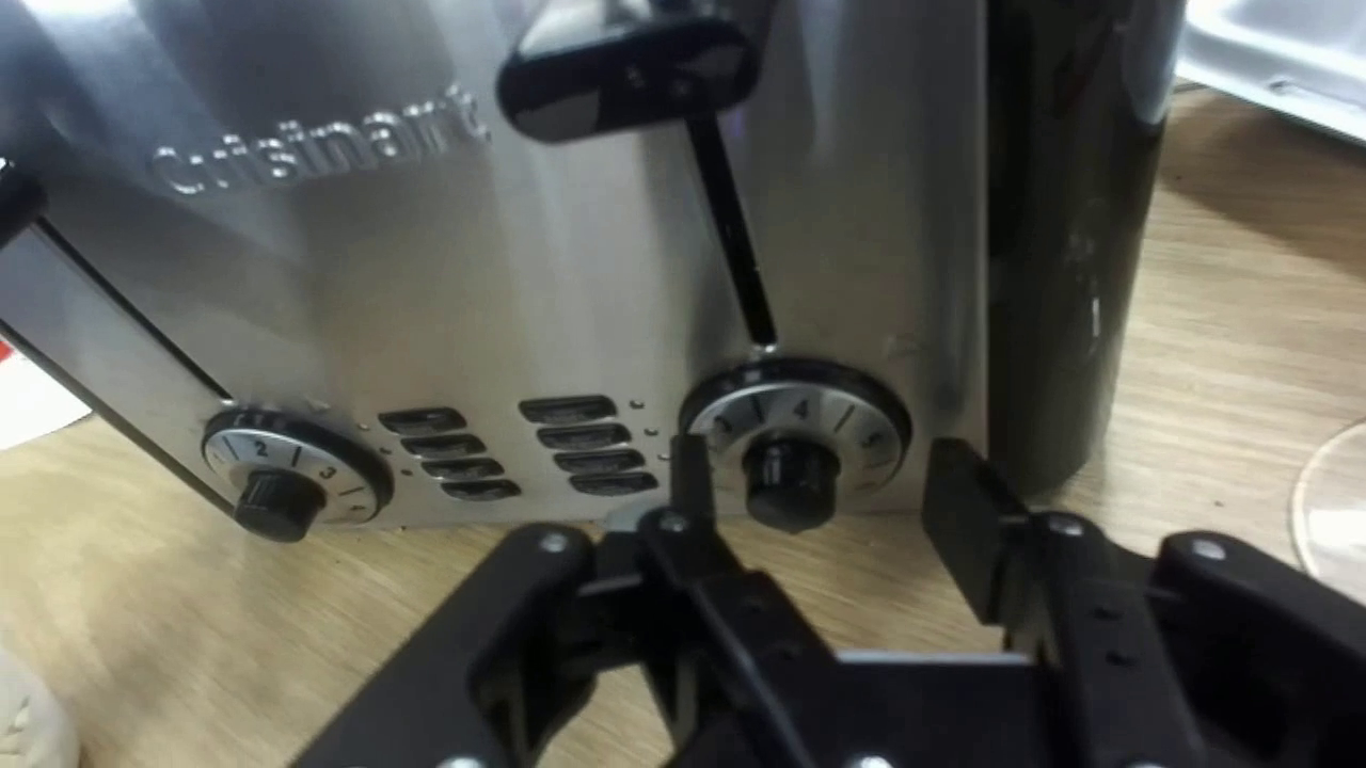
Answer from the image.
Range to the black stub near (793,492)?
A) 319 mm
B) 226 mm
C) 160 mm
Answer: C) 160 mm
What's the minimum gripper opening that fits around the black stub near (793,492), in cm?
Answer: 1.8 cm
